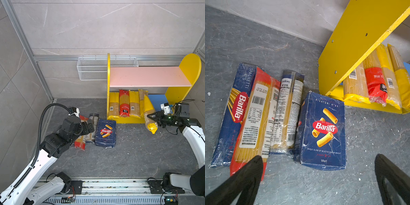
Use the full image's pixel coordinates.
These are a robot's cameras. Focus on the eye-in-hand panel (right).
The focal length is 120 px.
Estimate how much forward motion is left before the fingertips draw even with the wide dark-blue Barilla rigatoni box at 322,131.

Still 7 in.

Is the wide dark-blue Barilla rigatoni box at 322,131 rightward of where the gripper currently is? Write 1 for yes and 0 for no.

1

